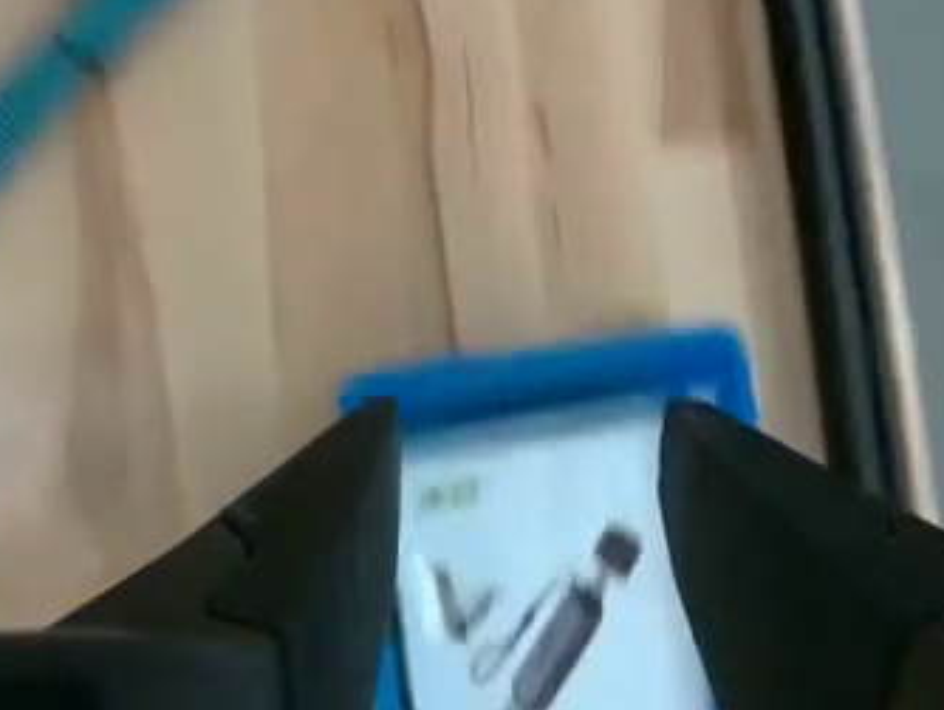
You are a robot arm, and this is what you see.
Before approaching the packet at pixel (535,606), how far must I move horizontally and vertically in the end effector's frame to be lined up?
Shift 1.0 centimeters right and 11.5 centimeters down.

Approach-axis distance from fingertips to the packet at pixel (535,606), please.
Estimated 11.0 centimeters.

